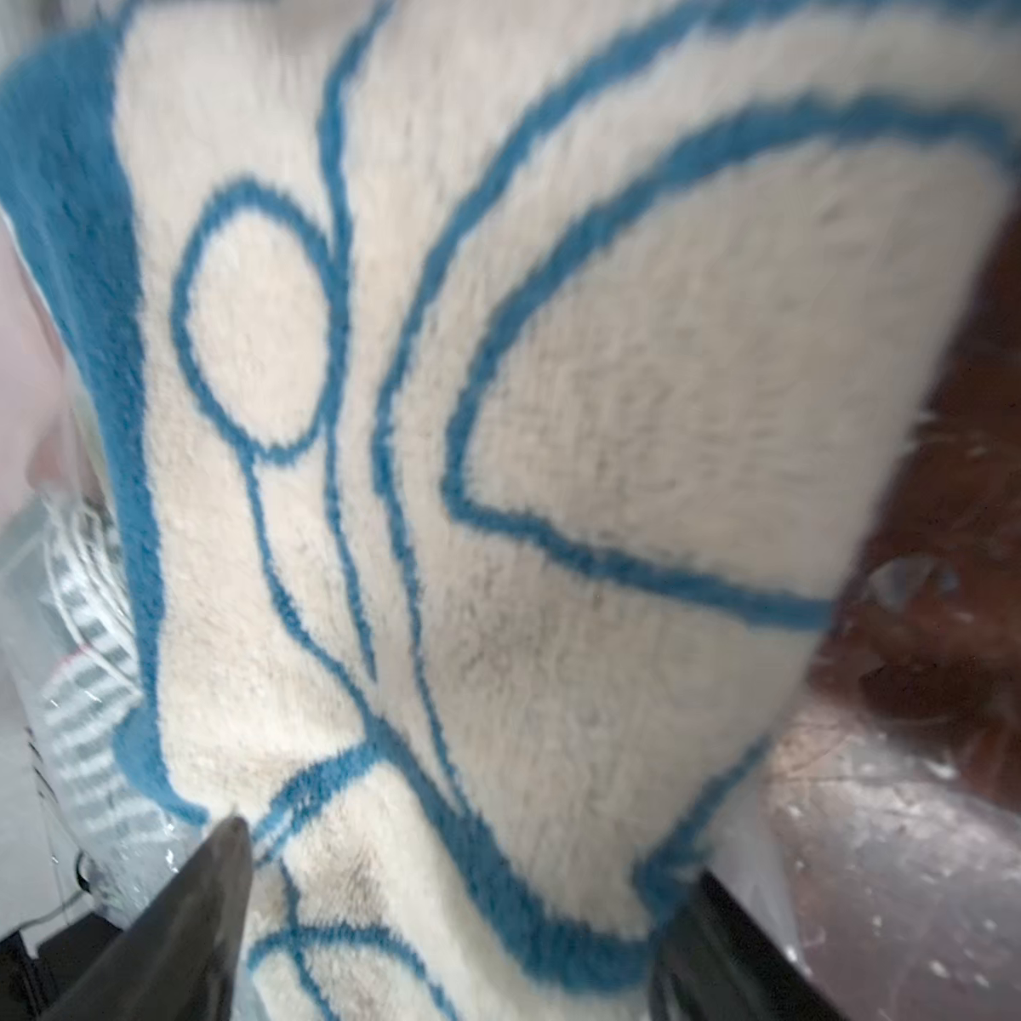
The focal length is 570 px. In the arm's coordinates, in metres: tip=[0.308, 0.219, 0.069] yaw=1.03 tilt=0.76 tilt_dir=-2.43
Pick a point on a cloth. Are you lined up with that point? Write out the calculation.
Cloth: pixel (504, 288)
Going straight down, the gripper lands at: (613, 690)
Gap right in the picture: about 0.006 m (measured parallel to the ground, though from here the point appears left of the landing spot)
Gap up in the picture: about 0.081 m
Picture right, in the arm's axes = (cos(yaw), sin(yaw)) = (cos(1.03), sin(1.03)) = (0.515, 0.857)
Picture up, in the arm's axes = (-sin(yaw), cos(yaw)) = (-0.857, 0.515)
Move = gap right * picture right + gap up * picture up = 0.006 * (0.515, 0.857) + 0.081 * (-0.857, 0.515) = (-0.066, 0.047) m
New position = tip + move = (0.308, 0.219) + (-0.066, 0.047) = (0.242, 0.266) m
Distance to move = sqrt((-0.066)^2 + 0.047^2) = 0.081 m
Lined up (within 0.02 m)? 0.081 >= 0.02, so no
